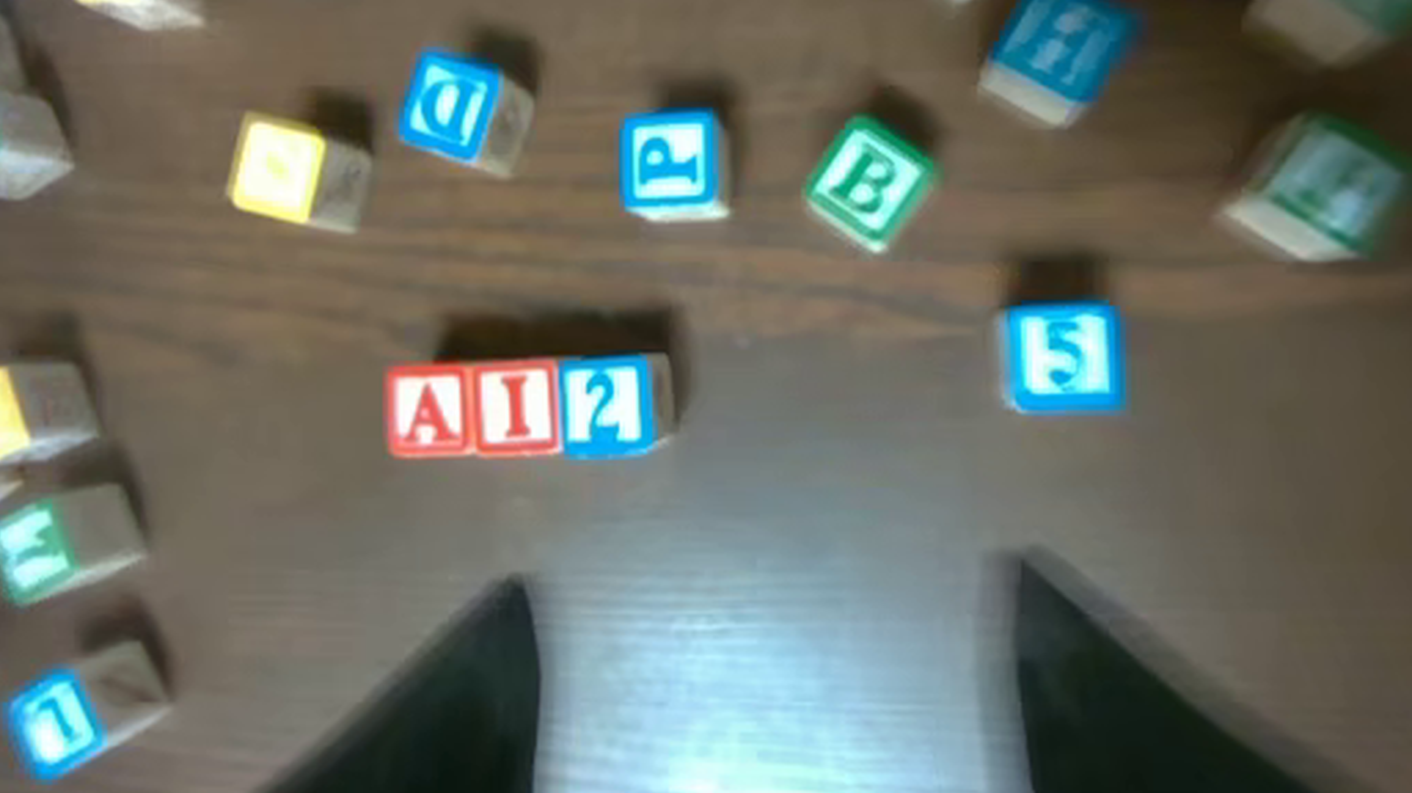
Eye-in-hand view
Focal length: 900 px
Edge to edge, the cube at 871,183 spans 0.032 m.
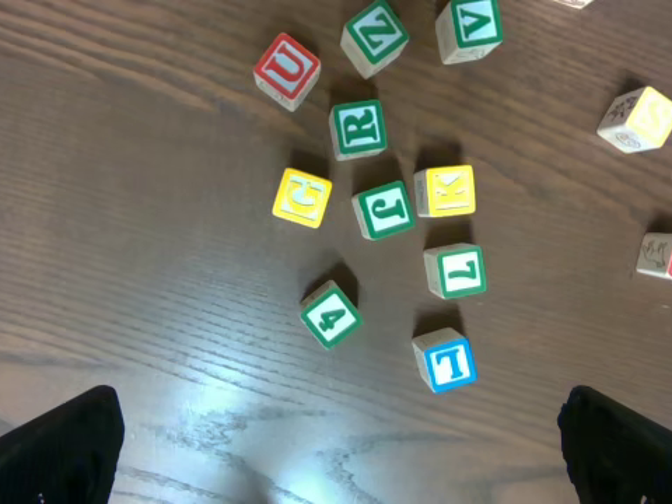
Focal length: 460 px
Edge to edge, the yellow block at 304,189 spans 0.030 m.
